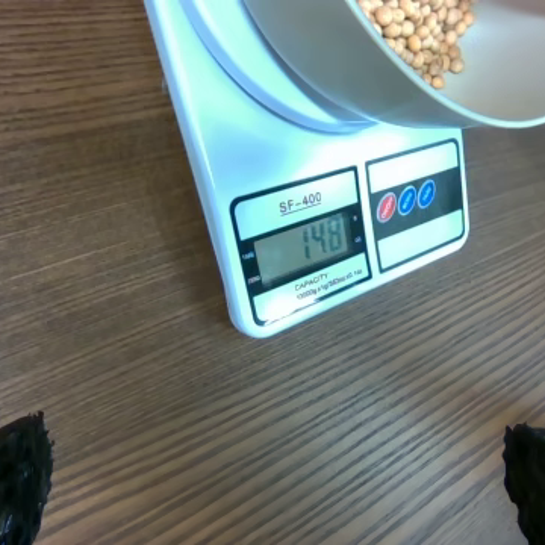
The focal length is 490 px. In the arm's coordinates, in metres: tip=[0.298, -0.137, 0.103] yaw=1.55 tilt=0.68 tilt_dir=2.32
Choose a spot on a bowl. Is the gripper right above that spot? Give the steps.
Bowl: pixel (516, 91)
Where the gripper would land: (141, 355)
Offset right in the image ~ 0.123 m
Offset up in the image ~ 0.105 m
Image right, in the arm's axes = (cos(yaw), sin(yaw)) = (cos(1.55), sin(1.55)) = (0.021, 1.000)
Image up, in the arm's axes = (-sin(yaw), cos(yaw)) = (-1.000, 0.021)
Move = offset right * image right + offset up * image up = 0.123 * (0.021, 1.000) + 0.105 * (-1.000, 0.021) = (-0.102, 0.125) m
New position = tip + move = (0.298, -0.137) + (-0.102, 0.125) = (0.196, -0.012) m
Distance to move = sqrt((-0.102)**2 + 0.125**2) = 0.161 m
Lined up (within 0.02 m)? 0.161 >= 0.02, so no
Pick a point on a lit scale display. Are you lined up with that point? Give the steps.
Lit scale display: pixel (305, 244)
Where the gripper would land: (141, 355)
Offset right in the image ~ 0.065 m
Offset up in the image ~ 0.046 m
Image right, in the arm's axes = (cos(yaw), sin(yaw)) = (cos(1.55), sin(1.55)) = (0.021, 1.000)
Image up, in the arm's axes = (-sin(yaw), cos(yaw)) = (-1.000, 0.021)
Move = offset right * image right + offset up * image up = 0.065 * (0.021, 1.000) + 0.046 * (-1.000, 0.021) = (-0.045, 0.066) m
New position = tip + move = (0.298, -0.137) + (-0.045, 0.066) = (0.253, -0.071) m
Distance to move = sqrt((-0.045)**2 + 0.066**2) = 0.080 m
Lined up (within 0.02 m)? 0.080 >= 0.02, so no
